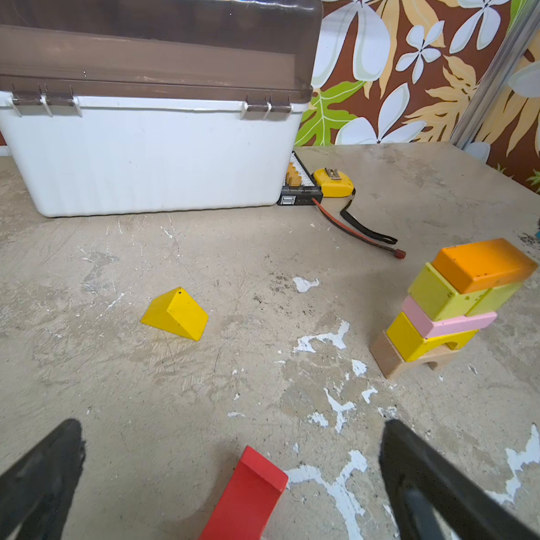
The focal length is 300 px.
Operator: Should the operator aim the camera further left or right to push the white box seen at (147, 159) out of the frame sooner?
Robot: Right.
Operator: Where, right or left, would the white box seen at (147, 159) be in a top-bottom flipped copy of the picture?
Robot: Left.
